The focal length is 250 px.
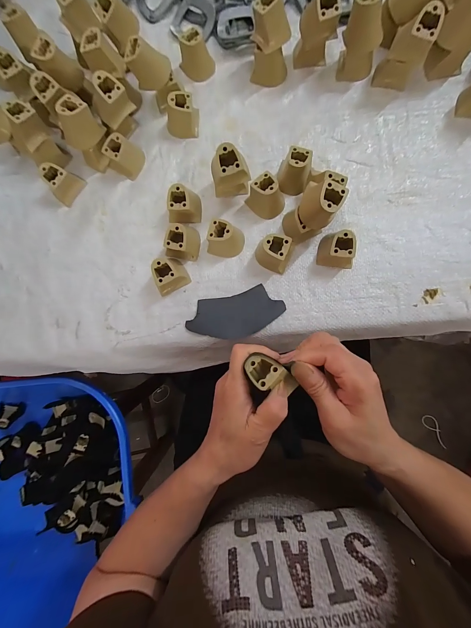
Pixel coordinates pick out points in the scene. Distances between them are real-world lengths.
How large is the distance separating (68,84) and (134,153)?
0.119m

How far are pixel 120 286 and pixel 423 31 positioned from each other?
458mm

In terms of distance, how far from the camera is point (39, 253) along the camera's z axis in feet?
1.155

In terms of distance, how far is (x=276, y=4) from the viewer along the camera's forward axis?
292 millimetres

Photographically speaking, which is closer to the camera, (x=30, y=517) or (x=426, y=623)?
(x=426, y=623)

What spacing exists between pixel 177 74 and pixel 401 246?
0.394 m

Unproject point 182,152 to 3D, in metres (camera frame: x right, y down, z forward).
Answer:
(-0.075, -0.227, 0.356)

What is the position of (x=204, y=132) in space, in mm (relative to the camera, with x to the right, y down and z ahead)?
(-43, -255, 356)

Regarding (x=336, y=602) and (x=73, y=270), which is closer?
(x=336, y=602)

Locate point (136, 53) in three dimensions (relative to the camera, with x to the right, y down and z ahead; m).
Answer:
(-0.118, -0.310, 0.301)

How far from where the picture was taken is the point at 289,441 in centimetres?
38.2

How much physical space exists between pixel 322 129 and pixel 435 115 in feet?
0.475

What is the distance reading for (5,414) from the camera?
0.549 m

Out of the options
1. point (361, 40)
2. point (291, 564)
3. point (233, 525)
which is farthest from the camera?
point (361, 40)

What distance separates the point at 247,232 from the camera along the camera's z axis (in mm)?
339

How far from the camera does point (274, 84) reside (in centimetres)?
35.6

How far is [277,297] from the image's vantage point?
1.072 ft

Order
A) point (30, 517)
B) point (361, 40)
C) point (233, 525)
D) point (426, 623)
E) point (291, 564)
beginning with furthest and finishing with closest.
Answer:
1. point (30, 517)
2. point (361, 40)
3. point (233, 525)
4. point (291, 564)
5. point (426, 623)

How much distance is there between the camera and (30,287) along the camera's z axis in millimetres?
353

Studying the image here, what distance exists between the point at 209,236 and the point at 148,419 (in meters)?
0.777

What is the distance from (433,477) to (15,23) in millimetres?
690

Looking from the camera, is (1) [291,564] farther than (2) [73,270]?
No

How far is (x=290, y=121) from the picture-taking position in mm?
349
